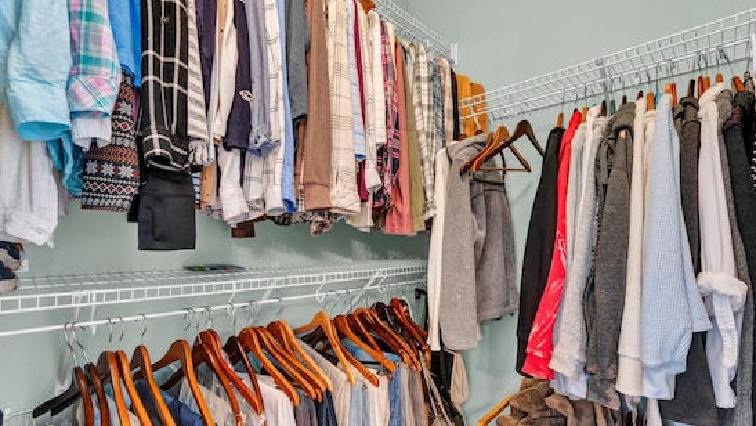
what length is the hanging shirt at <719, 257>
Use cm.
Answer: 62.4
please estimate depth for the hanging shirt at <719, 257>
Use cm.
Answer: 89.0
